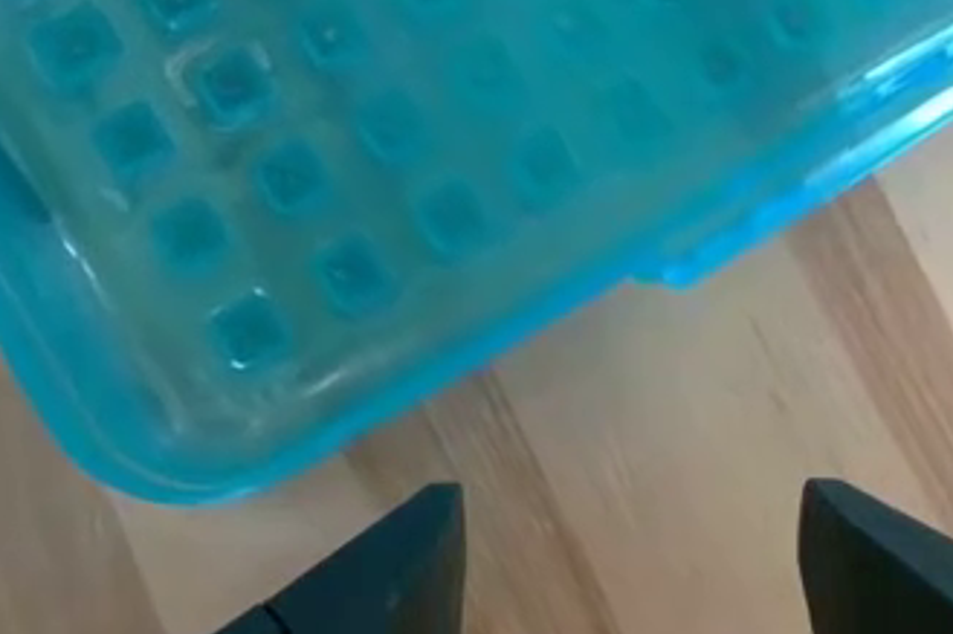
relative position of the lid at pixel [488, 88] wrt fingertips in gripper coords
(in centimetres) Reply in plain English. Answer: It's 2.3cm to the left, 4.6cm up and 5.8cm forward.
